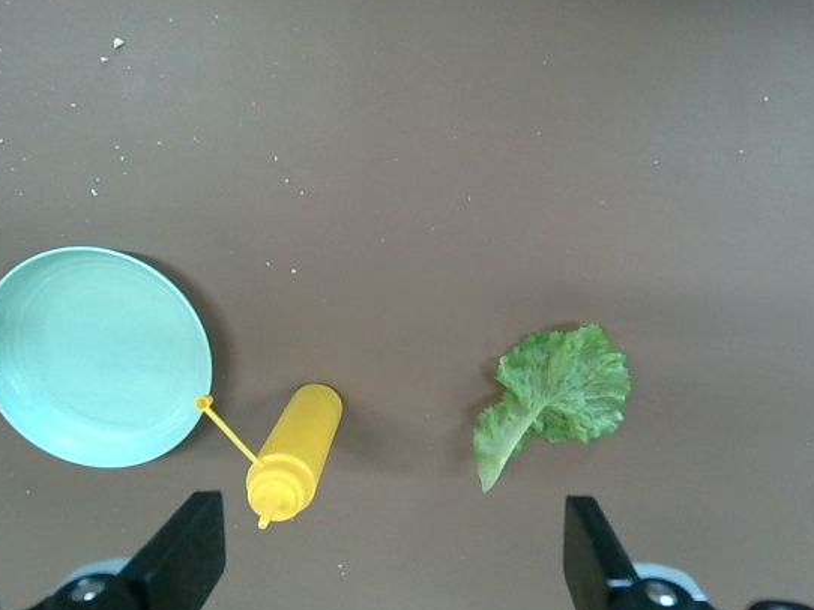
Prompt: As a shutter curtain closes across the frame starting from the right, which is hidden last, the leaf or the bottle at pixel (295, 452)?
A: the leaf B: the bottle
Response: B

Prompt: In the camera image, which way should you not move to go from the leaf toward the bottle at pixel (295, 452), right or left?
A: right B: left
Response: A

